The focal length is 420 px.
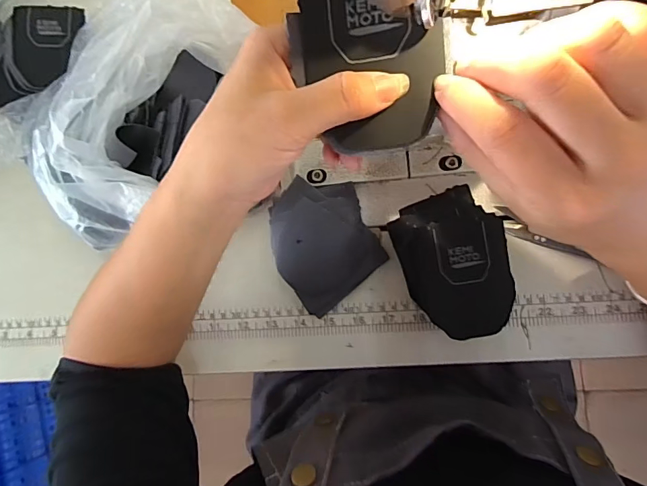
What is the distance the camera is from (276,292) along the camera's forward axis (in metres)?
0.372

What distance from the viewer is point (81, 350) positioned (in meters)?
0.283

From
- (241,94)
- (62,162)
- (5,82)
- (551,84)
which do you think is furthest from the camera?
(5,82)

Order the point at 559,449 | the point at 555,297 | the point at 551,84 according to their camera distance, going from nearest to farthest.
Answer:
the point at 551,84 < the point at 559,449 < the point at 555,297

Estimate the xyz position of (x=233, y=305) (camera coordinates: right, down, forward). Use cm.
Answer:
(-8.0, 5.5, 37.5)

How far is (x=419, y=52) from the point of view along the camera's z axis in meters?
0.186

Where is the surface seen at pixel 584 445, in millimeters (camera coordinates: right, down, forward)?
(173, 134, 279)

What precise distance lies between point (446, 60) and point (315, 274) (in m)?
0.206

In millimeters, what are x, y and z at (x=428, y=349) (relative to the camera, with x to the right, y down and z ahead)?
(87, 88, 349)

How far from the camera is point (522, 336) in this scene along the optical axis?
0.342 meters

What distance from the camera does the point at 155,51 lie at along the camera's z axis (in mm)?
323

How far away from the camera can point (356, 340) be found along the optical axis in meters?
0.359

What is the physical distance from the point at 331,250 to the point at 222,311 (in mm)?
114

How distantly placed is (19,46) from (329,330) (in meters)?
0.390

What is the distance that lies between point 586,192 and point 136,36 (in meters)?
0.315

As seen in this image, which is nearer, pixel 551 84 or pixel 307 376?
pixel 551 84

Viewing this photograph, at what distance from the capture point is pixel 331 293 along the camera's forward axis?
0.355m

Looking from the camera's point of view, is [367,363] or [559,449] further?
[367,363]

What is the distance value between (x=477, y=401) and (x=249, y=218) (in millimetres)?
249

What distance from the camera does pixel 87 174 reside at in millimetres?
324

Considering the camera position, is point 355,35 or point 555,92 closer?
point 555,92

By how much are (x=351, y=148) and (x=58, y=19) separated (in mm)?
372

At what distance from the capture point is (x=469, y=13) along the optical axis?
18.2cm
